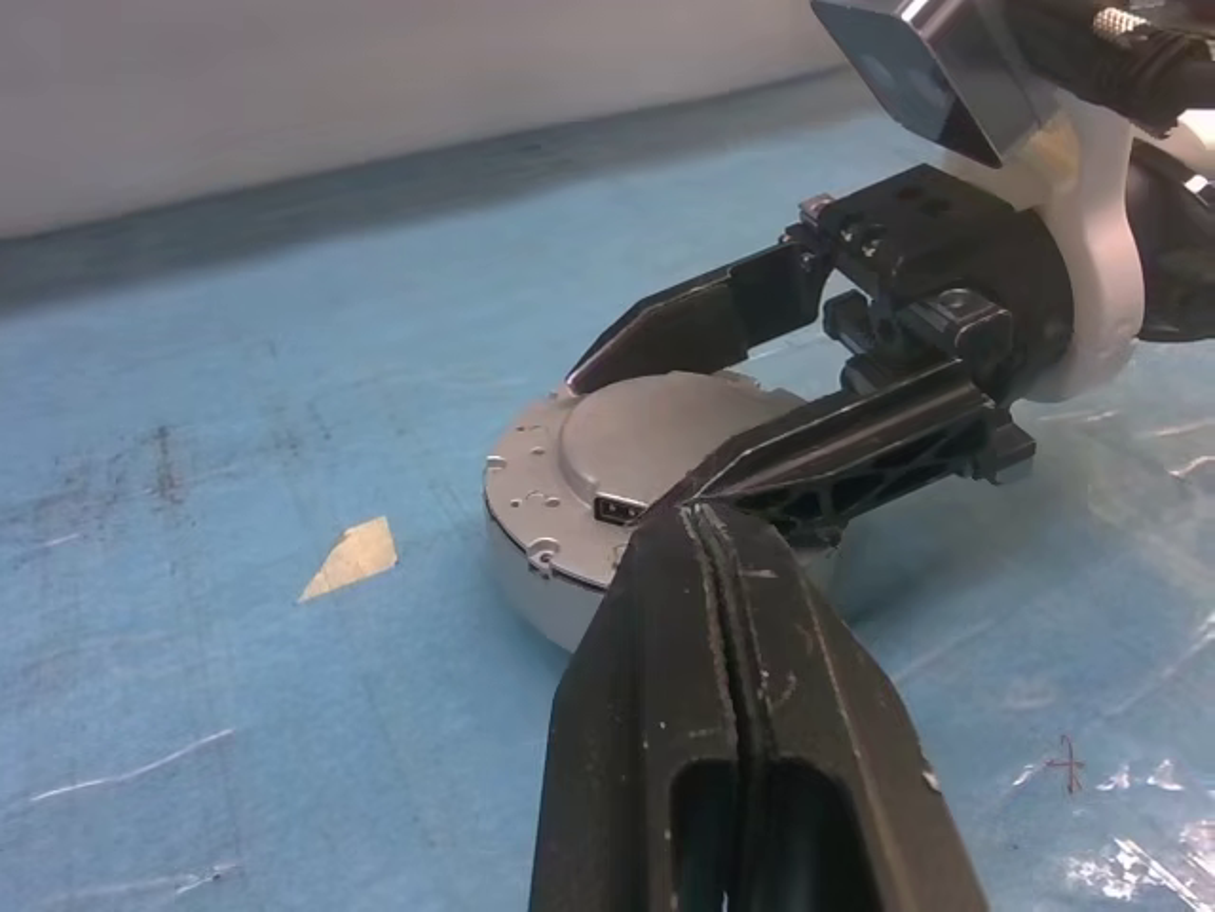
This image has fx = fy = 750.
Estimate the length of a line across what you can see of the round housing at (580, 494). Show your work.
Physical size ≈ 7.3 cm
Endpoints: (501, 579), (694, 373)
Apparent size = √((694 - 501)² + (579 - 373)²) = 282 px
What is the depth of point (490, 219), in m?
0.47
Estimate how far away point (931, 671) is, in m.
0.17
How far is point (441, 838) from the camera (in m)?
0.15
